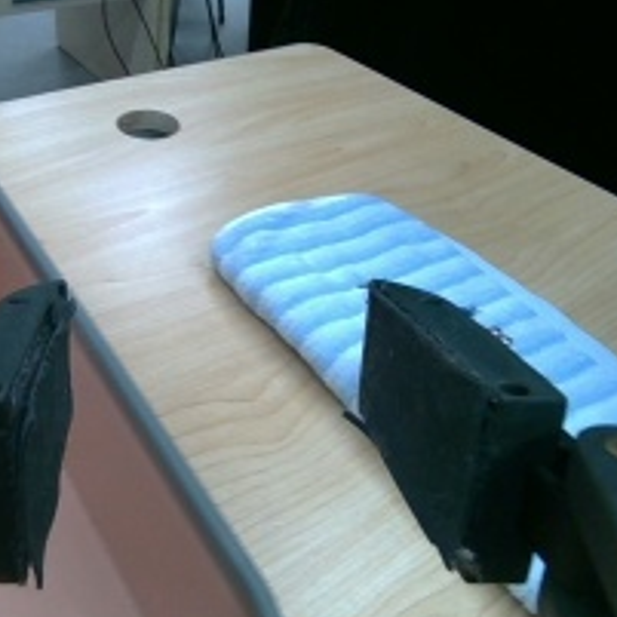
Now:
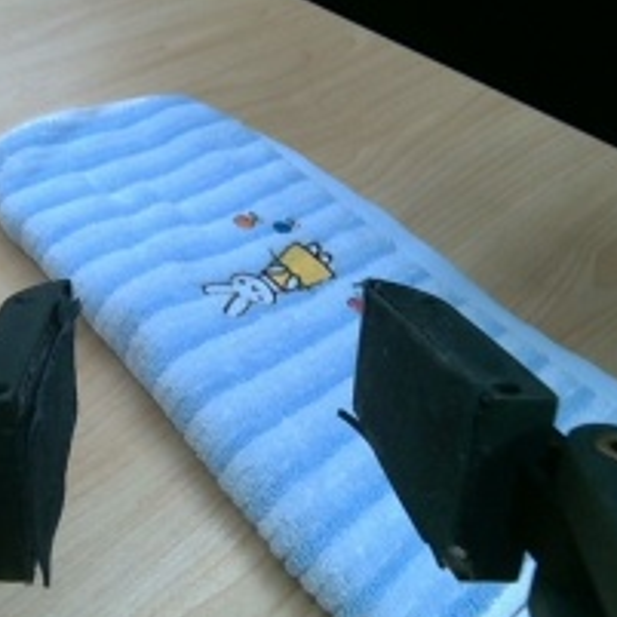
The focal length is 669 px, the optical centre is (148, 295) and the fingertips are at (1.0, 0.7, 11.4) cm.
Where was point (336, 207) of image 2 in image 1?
[510, 299]
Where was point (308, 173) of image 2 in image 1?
[482, 268]
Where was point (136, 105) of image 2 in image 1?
[337, 202]
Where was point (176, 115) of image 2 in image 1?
[370, 212]
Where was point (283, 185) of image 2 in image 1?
[465, 277]
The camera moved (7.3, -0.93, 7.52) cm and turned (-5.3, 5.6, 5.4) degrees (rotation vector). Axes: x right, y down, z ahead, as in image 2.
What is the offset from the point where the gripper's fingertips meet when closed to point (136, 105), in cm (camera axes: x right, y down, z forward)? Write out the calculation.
Same point in image 1: (337, 202)
Lens distortion: small
Without the rotation = (337, 202) rotated by (5.3, -5.6, -5.4) degrees = (259, 126)
Parallax in x = 259 − 136 = 123 px
Pixels from centre = 259 − 148 = 111 px
Depth = (focal length × move right − pixels from centre × move ahead) ÷ parallax = (669 × 7.3 − 111 × 7.52) ÷ 123 = (4883.7 − 834.72) ÷ 123 = 4048.98 ÷ 123 = 32.9 cm
Right of the camera = (x − centre x) × depth ÷ focal length = (136 − 148) × 32.9 ÷ 669 = -0.6 cm
Down from the camera = (y − centre y) × depth ÷ focal length = (105 − 295) × 32.9 ÷ 669 = -9.3 cm
Offset = (right, down, depth) − fingertips = (-0.6, -9.3, 32.9) − (1.0, 0.7, 11.4) = (-1.6, -10.0, 21.5) cm
Between the fingers? no
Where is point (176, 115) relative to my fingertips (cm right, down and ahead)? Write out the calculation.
Same point in image 1: (370, 212)
Lens distortion: small
Without the rotation = (370, 212) rotated by (5.3, -5.6, -5.4) degrees = (291, 134)
Parallax in x = 291 − 176 = 115 px
Pixels from centre = 291 − 148 = 143 px
Depth = (focal length × move right − pixels from centre × move ahead) ÷ parallax = (669 × 7.3 − 143 × 7.52) ÷ 115 = (4883.7 − 1075.36) ÷ 115 = 3808.34 ÷ 115 = 33.1 cm
Right of the camera = (x − centre x) × depth ÷ focal length = (176 − 148) × 33.1 ÷ 669 = 1.4 cm
Down from the camera = (y − centre y) × depth ÷ focal length = (115 − 295) × 33.1 ÷ 669 = -8.9 cm
Offset = (right, down, depth) − fingertips = (1.4, -8.9, 33.1) − (1.0, 0.7, 11.4) = (0.4, -9.6, 21.7) cm
Between the fingers? no
